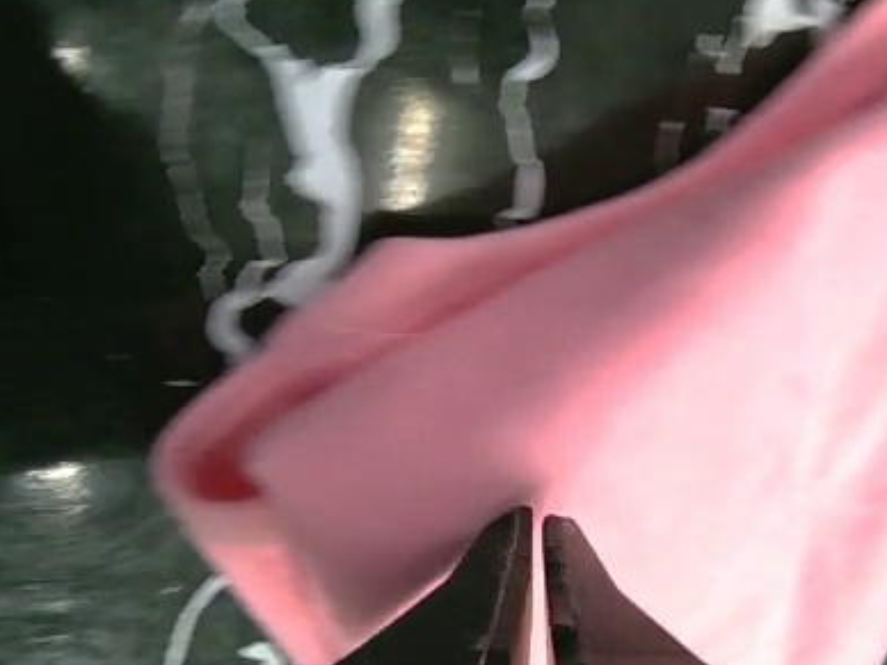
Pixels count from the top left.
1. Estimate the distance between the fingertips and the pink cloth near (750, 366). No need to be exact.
About 7cm
